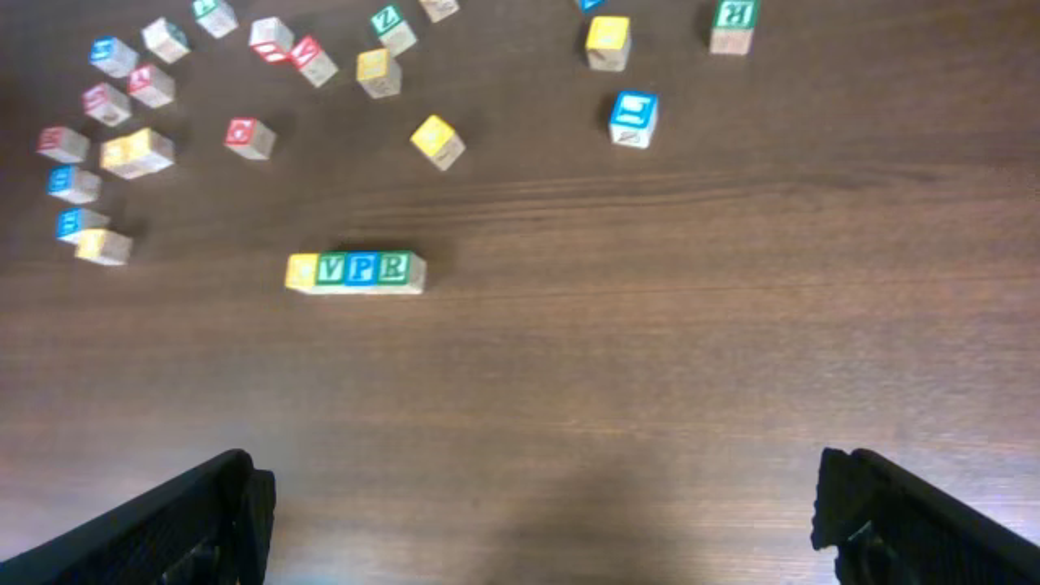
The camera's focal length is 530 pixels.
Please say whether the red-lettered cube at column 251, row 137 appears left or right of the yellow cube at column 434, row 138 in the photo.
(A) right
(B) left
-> (B)
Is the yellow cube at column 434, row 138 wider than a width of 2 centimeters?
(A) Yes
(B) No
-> (A)
